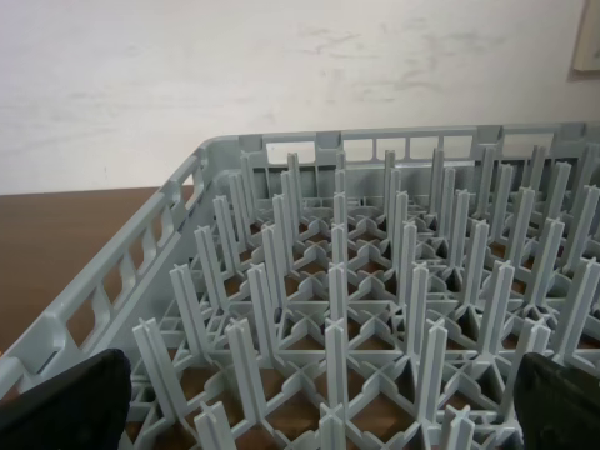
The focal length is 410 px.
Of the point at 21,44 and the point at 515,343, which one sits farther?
the point at 21,44

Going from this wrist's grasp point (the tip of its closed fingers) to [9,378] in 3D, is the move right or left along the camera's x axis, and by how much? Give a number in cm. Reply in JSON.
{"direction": "left", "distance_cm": 14.4}

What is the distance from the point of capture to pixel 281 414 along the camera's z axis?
0.882 feet

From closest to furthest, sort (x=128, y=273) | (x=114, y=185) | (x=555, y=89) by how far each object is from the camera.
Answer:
(x=128, y=273), (x=555, y=89), (x=114, y=185)

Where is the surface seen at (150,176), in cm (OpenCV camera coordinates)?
(-23.2, -7.5, 64.4)

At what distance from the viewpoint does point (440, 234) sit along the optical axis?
16.66 inches

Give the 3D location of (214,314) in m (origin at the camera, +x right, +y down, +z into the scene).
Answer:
(-0.071, 0.075, 0.345)

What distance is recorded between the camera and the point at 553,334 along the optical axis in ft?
0.976

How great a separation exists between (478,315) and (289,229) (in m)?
0.197

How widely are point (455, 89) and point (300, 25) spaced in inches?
8.93

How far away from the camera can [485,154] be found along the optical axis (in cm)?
45.3

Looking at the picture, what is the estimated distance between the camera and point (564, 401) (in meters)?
0.074

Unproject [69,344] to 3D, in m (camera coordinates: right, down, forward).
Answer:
(-0.133, 0.069, 0.241)

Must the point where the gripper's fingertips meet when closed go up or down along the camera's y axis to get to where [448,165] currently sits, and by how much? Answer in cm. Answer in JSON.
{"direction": "up", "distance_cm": 10.7}

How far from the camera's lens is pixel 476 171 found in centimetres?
48.4

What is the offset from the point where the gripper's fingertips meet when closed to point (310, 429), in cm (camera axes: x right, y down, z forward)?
(0.2, 9.6, 16.3)

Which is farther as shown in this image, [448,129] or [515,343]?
[448,129]

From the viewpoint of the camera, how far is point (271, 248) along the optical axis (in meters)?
0.332

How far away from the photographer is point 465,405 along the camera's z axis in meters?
0.254

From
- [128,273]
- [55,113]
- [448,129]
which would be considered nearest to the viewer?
[128,273]

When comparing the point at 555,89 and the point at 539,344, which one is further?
the point at 555,89

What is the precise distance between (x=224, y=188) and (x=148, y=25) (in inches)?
9.39

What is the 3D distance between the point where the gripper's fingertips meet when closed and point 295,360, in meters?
0.212

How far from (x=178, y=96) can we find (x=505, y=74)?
454mm

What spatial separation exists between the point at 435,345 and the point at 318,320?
5.12 inches

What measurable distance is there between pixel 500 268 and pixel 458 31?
39.0cm

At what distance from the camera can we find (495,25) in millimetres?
505
